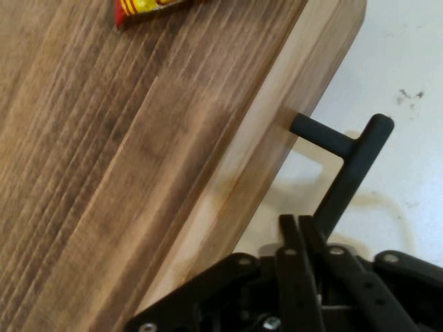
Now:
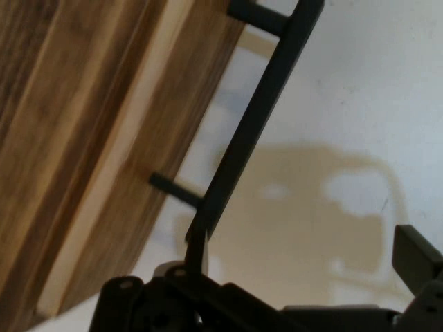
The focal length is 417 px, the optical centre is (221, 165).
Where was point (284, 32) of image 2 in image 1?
[349, 155]
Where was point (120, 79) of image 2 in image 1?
[186, 204]
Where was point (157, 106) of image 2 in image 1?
[217, 225]
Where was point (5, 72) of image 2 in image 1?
[68, 185]
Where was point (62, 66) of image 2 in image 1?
[129, 186]
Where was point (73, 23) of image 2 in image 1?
[144, 145]
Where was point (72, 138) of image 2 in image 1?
[131, 261]
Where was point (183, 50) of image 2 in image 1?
[248, 172]
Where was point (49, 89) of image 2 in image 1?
[113, 208]
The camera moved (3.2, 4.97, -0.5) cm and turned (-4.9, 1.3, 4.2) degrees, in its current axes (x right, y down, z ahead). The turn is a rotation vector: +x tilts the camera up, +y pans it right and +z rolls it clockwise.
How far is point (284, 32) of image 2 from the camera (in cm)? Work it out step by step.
Match in image 1: (349, 155)
Lens distortion: small
Corrected for the turn = (349, 155) rotated by (4.9, -1.3, -4.2) degrees = (337, 110)
Shift in y = 110 - 32 = 78 px
Pixels from centre = 110 - 165 = -55 px
Depth = (focal length · move down - pixels from centre · move ahead) / shift = (417 · 4.97 - (-55) · (-0.5)) / 78 = (2072.49 - 27.5) / 78 = 2044.99 / 78 = 26.2 cm
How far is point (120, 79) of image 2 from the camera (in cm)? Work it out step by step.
Match in image 1: (186, 204)
Lens distortion: small
Corrected for the turn = (186, 204) rotated by (4.9, -1.3, -4.2) degrees = (178, 171)
Shift in y = 171 - 79 = 92 px
Pixels from centre = 171 - 165 = 6 px
Depth = (focal length · move down - pixels from centre · move ahead) / shift = (417 · 4.97 - 6 · (-0.5)) / 92 = (2072.49 - (-3)) / 92 = 2075.49 / 92 = 22.6 cm
